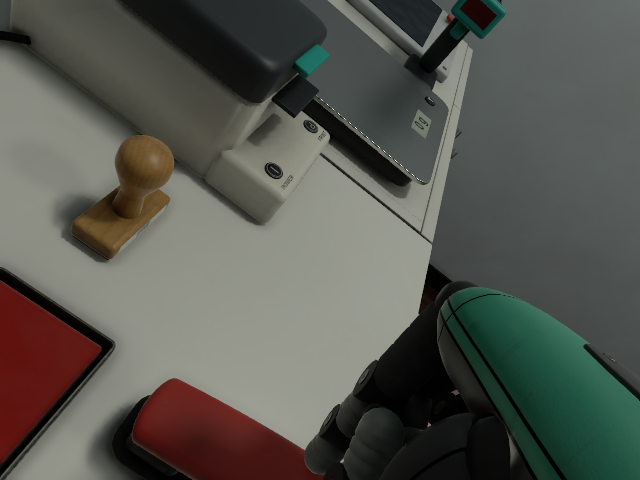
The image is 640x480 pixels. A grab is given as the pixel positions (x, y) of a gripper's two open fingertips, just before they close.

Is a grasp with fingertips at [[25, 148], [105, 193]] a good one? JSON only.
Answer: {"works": false, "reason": "finger_hits_object"}

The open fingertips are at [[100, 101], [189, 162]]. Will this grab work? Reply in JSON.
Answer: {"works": false, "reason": "misses"}

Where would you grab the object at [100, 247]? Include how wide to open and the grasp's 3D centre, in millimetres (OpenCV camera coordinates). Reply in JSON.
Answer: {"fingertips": [[102, 152], [176, 206]], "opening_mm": 52, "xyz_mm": [-108, -36, 263]}

